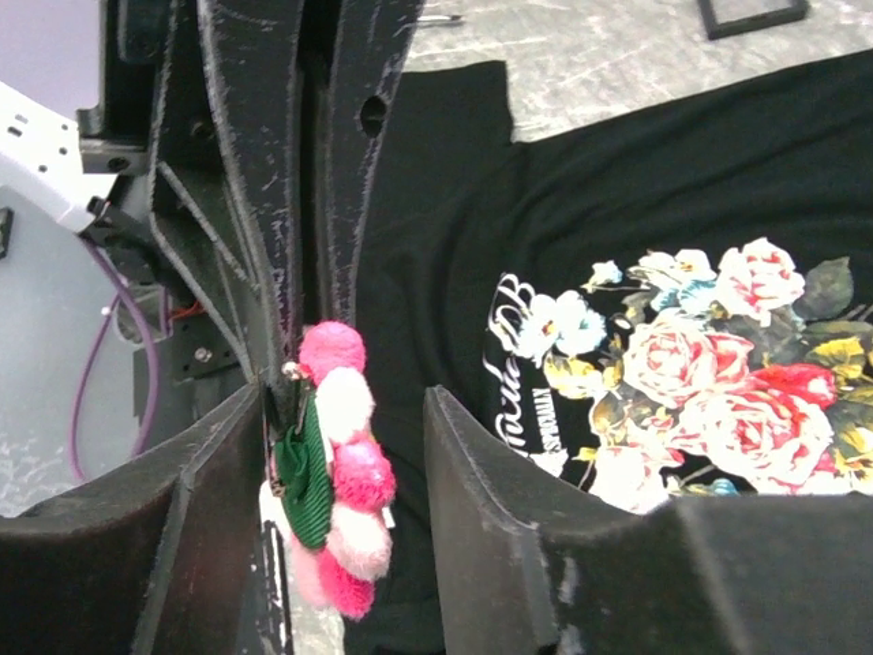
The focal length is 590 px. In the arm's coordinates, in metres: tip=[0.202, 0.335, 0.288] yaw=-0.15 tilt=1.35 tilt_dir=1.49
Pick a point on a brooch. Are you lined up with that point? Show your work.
Brooch: at (349, 471)
Spot straight below the gripper: (345, 399)
Gap right in the picture ≈ 0.010 m
Gap up in the picture ≈ -0.025 m
Picture right, in the arm's axes = (cos(yaw), sin(yaw)) = (cos(-0.15), sin(-0.15)) = (0.989, -0.149)
Picture up, in the arm's axes = (-sin(yaw), cos(yaw)) = (0.149, 0.989)
Move = gap right × picture right + gap up × picture up = 0.010 × (0.989, -0.149) + (-0.025) × (0.149, 0.989) = (0.006, -0.026) m
Goal = tip + move = (0.202, 0.335) + (0.006, -0.026) = (0.208, 0.309) m
Length of the move = √(0.006² + (-0.026)²) = 0.027 m
Lined up (within 0.02 m)? 0.027 ≥ 0.02, so no
